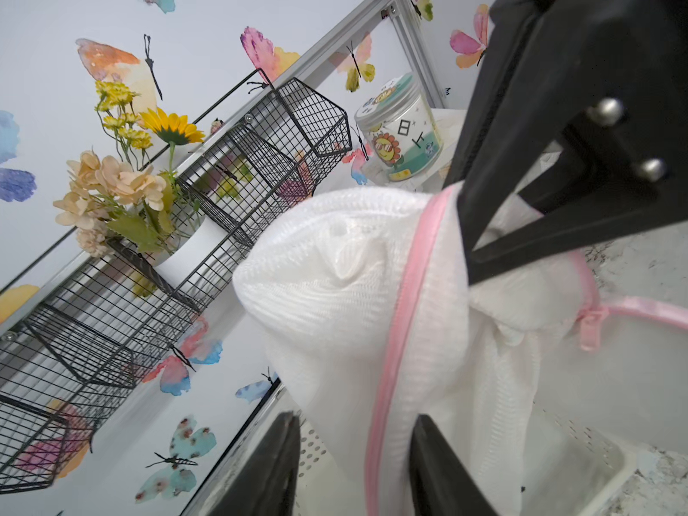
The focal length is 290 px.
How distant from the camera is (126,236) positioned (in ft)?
1.059

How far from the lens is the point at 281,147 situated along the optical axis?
0.546 m

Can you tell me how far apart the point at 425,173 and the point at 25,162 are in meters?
0.511

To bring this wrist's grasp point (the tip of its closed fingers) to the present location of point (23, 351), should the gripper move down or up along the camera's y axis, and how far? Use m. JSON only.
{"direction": "down", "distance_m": 0.062}

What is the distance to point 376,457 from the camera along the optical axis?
0.083 metres

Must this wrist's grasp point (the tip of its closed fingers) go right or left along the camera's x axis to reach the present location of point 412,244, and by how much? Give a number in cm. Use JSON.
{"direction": "right", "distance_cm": 1.7}

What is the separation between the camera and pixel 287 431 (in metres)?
0.082

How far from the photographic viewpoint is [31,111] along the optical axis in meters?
0.381

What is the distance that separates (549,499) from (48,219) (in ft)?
2.189

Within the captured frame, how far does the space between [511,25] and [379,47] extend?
0.667 meters

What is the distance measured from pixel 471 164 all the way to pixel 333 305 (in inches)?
2.37

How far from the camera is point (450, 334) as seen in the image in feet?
0.264

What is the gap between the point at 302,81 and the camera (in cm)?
54.1

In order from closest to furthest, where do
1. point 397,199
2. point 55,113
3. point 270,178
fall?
point 397,199 → point 55,113 → point 270,178

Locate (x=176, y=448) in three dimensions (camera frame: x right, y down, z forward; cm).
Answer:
(-31.5, 33.5, 54.6)

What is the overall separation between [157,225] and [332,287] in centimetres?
33.0

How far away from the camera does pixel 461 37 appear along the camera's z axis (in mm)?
611

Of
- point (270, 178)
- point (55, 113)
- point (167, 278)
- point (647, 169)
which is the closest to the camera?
point (647, 169)

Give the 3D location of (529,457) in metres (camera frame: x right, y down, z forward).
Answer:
(0.199, 0.200, 0.301)

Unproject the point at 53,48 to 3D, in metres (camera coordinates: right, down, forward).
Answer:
(-0.371, -0.250, 0.384)

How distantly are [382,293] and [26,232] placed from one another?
0.527m

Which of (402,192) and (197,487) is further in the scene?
(197,487)

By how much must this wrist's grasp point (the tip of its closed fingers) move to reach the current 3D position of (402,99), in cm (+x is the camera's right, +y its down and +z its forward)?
(6.1, -21.4, 22.3)

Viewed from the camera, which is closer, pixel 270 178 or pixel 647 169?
pixel 647 169

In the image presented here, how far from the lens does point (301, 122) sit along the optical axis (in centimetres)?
55.2

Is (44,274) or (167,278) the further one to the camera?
(44,274)

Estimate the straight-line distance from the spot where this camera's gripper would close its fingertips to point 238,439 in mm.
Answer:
625
